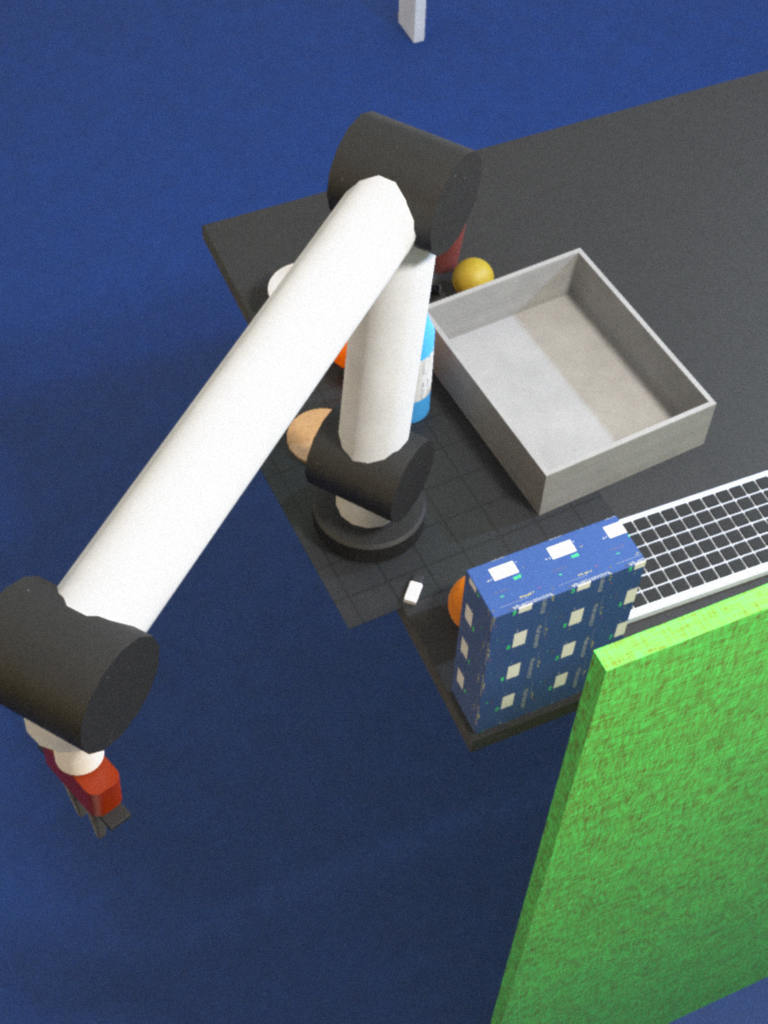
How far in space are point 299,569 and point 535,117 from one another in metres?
1.51

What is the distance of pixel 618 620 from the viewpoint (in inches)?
57.88

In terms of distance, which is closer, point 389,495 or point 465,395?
point 389,495

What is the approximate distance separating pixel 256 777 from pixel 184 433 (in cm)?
143.1

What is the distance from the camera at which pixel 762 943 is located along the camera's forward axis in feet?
6.87

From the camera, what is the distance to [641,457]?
173.6cm

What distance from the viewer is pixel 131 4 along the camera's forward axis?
12.687ft

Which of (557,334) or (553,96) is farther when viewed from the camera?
(553,96)

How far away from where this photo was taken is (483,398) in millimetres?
1736

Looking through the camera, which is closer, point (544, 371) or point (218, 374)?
point (218, 374)

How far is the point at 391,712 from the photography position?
8.501 ft

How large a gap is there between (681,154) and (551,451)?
62.9 centimetres

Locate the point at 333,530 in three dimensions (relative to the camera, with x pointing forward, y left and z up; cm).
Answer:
(165.5, 5.9, -2.2)

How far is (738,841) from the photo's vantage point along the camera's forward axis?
1602 mm

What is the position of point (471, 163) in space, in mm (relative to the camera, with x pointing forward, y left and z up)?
(1325, -83, 329)

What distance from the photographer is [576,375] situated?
1.85m

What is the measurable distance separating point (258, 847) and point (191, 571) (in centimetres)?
59.4
